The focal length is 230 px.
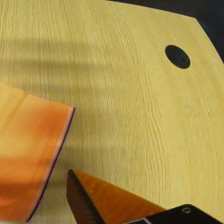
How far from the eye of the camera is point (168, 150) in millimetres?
273

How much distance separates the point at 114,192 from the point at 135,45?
0.908ft

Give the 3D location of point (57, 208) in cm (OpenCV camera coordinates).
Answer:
(-4.2, 10.6, 19.4)

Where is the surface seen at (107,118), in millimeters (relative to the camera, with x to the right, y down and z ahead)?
(-5, 9, 262)

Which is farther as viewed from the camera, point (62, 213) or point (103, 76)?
point (103, 76)

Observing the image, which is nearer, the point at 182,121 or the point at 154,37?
the point at 182,121

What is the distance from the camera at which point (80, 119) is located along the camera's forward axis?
0.249 m

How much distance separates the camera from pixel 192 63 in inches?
14.89

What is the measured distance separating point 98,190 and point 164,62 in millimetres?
271

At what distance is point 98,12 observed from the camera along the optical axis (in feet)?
1.185

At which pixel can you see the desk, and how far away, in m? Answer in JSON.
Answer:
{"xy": [137, 117], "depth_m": 0.278}

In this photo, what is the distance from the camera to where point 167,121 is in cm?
29.4

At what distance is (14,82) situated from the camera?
0.239 metres

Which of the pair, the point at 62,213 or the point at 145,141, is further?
the point at 145,141

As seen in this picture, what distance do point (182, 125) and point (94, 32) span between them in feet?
0.668

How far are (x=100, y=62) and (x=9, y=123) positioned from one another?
15.7 centimetres

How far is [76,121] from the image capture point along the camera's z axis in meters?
0.247

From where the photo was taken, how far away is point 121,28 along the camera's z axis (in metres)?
0.357
